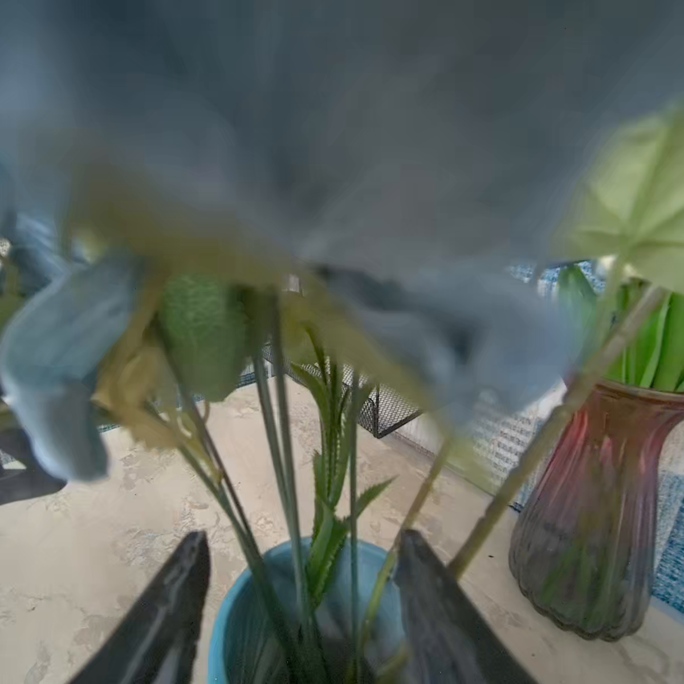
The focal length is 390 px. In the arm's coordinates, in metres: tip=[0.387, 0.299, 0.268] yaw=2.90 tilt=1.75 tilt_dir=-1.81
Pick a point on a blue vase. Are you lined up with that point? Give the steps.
Blue vase: pixel (246, 649)
Going straight down, the gripper lands: below the picture
Gap right in the picture: about -0.017 m
Gap up in the picture: about 0.019 m
Picture right, in the arm's axes = (cos(yaw), sin(yaw)) = (cos(2.90), sin(2.90)) = (-0.971, 0.239)
Picture up, in the arm's axes = (-sin(yaw), cos(yaw)) = (-0.239, -0.971)
Move = gap right * picture right + gap up * picture up = -0.017 * (-0.971, 0.239) + 0.019 * (-0.239, -0.971) = (0.012, -0.023) m
Goal = tip + move = (0.387, 0.299) + (0.012, -0.023) = (0.399, 0.276) m
Distance to move = sqrt(0.012^2 + (-0.023)^2) = 0.026 m
Lined up (within 0.02 m)? 0.026 >= 0.02, so no
